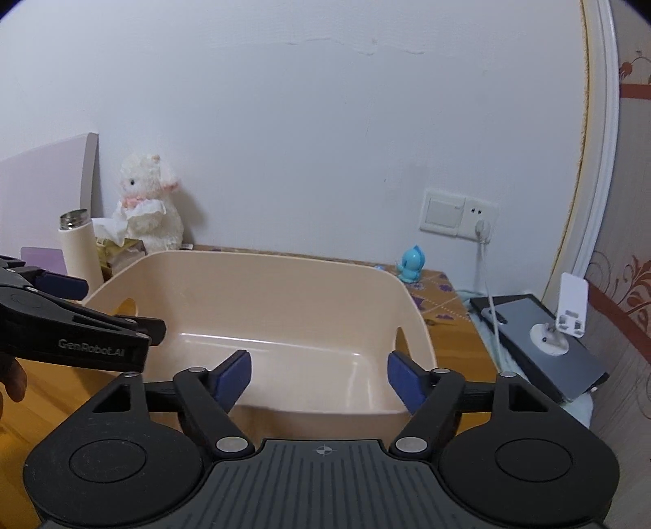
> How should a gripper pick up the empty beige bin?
Grip it firmly by the rim
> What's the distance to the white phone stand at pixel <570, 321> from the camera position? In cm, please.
40.9 cm
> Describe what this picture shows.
A black gripper with blue-tipped jaws faces an empty beige plastic bin on a wooden table, with a white stuffed toy, a bottle, a small blue figurine and a white stand near a pale wall.
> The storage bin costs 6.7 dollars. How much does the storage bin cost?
6.7 dollars
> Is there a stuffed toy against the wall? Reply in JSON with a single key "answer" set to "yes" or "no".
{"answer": "yes"}
